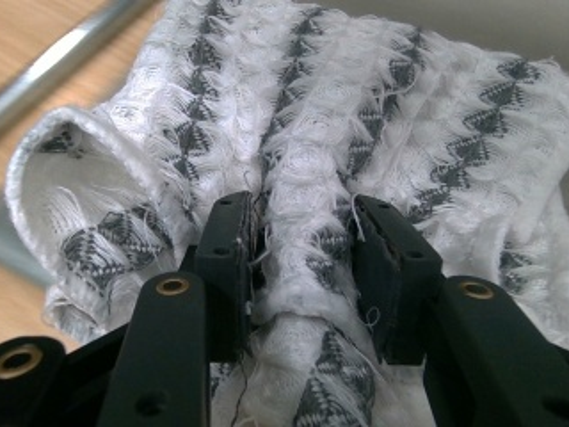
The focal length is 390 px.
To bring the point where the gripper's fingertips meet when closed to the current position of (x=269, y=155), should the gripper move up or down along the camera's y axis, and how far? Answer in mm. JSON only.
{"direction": "up", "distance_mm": 23}

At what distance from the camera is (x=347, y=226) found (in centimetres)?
9.7

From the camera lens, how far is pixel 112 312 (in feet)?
0.280

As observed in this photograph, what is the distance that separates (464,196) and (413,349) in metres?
0.045

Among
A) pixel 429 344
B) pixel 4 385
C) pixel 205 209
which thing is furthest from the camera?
pixel 205 209

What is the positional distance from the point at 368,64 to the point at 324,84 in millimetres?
16

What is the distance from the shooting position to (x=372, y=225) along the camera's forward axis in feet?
0.288

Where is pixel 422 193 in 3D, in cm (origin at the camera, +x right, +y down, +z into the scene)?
(3.7, -0.5, 10.5)

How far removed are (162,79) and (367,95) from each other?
0.201ft

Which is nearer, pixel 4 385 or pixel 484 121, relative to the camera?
pixel 4 385

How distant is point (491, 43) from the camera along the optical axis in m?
0.172

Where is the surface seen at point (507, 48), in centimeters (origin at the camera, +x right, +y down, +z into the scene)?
(9.7, -7.1, 17.1)

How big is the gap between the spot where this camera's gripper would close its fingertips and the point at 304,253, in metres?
0.022

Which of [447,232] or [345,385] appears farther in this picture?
[447,232]

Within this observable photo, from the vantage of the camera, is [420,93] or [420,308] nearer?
[420,308]

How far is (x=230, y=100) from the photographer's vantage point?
0.118 metres

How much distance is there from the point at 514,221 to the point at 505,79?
4.9 centimetres

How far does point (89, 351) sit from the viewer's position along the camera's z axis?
0.061m

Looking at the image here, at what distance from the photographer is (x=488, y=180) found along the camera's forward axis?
10.5cm

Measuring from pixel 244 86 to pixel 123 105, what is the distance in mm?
37

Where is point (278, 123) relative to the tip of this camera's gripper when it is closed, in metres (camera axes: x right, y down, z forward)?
(-0.006, -0.033, 0.000)

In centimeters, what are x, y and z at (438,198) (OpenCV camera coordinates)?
(4.0, -0.4, 10.3)

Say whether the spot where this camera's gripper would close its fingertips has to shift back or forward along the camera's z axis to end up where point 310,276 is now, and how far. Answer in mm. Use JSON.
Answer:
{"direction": "back", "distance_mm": 25}

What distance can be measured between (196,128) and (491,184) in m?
0.082

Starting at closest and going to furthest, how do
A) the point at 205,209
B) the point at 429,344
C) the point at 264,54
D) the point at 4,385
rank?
the point at 4,385
the point at 429,344
the point at 205,209
the point at 264,54

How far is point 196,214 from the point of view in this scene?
0.098 meters

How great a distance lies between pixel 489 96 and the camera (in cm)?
11.9
